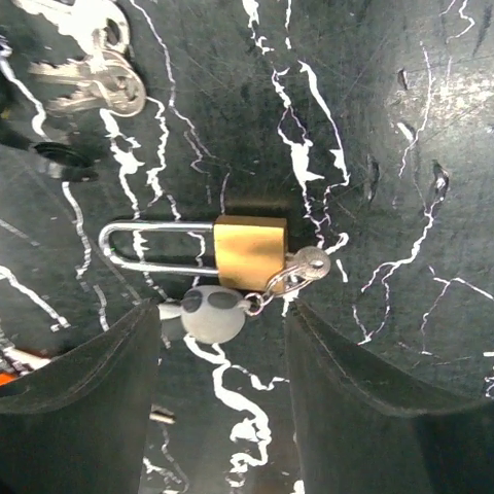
- TCP advance needed to reach the padlock near [249, 236]: 1 inch.
- TCP advance needed to reach the key near [82, 20]: 3 inches.
- the padlock near [249, 236] left/right of gripper: Right.
